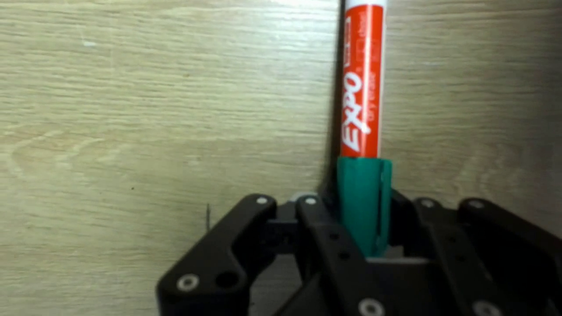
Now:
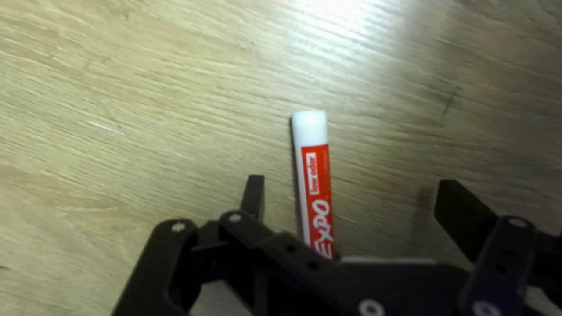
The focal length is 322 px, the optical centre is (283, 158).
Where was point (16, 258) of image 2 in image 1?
hidden
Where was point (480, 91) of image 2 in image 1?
out of view
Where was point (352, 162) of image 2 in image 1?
out of view
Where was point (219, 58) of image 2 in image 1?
out of view
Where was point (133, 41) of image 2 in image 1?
out of view
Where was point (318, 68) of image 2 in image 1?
out of view
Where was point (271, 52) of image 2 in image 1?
out of view
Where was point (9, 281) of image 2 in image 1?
hidden
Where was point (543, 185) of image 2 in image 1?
out of view
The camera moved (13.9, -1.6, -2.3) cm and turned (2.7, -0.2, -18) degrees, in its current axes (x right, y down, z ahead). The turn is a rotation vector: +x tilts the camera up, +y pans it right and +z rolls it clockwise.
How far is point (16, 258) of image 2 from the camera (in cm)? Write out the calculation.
Same point in image 1: hidden, so can't triangulate
Estimated depth ≈ 19.9 cm
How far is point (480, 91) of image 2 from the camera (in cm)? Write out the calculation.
Same point in image 1: out of view, so can't triangulate
Estimated depth ≈ 16.9 cm
